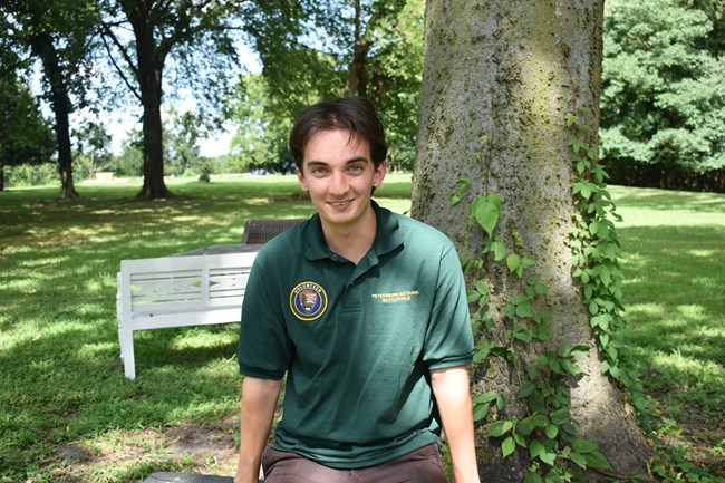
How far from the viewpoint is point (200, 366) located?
18.7 feet

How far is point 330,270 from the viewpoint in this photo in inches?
84.6

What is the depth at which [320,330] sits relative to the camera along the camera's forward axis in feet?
6.95

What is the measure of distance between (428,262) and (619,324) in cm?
158

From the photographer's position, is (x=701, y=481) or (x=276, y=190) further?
(x=276, y=190)

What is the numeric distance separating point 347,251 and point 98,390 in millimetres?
3544

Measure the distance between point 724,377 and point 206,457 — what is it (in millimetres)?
3525

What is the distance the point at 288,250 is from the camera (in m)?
2.19

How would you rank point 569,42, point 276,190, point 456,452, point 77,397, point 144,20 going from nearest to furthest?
point 456,452 < point 569,42 < point 77,397 < point 144,20 < point 276,190

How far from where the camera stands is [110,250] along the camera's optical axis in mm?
12945

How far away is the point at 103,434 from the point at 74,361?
5.56ft

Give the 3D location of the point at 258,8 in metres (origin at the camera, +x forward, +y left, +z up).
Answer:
(25.22, 3.66, 8.18)

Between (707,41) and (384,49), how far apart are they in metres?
16.9

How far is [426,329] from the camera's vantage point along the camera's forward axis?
2162mm

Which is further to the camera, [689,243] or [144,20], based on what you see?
[144,20]

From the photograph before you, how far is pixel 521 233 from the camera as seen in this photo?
3.15 m

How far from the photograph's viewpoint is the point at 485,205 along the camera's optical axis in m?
3.04

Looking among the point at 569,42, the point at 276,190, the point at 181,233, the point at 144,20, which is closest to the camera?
the point at 569,42

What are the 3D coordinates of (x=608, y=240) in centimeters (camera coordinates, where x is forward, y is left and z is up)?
(321, -110, 0)

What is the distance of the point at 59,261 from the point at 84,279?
214 cm

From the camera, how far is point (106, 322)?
710cm

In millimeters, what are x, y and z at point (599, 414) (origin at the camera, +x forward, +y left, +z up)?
(3254, -1073, -783)

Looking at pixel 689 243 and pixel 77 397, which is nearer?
pixel 77 397
